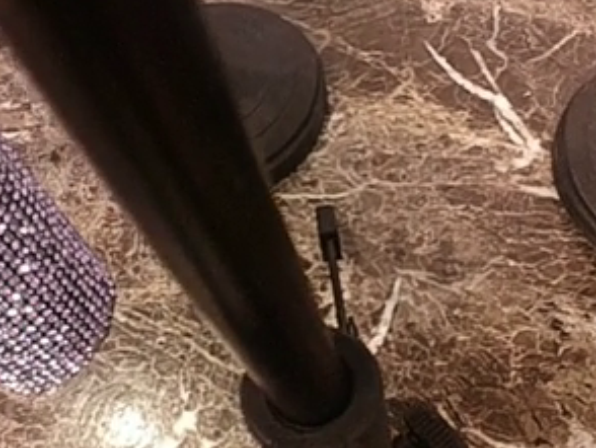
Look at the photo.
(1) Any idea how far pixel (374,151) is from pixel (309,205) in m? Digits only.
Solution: 0.038
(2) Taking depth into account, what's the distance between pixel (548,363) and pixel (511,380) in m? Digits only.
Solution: 0.015
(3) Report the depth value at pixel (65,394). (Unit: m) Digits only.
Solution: 0.260
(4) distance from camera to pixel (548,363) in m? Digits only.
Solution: 0.243
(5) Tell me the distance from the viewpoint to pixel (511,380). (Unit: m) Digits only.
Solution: 0.243
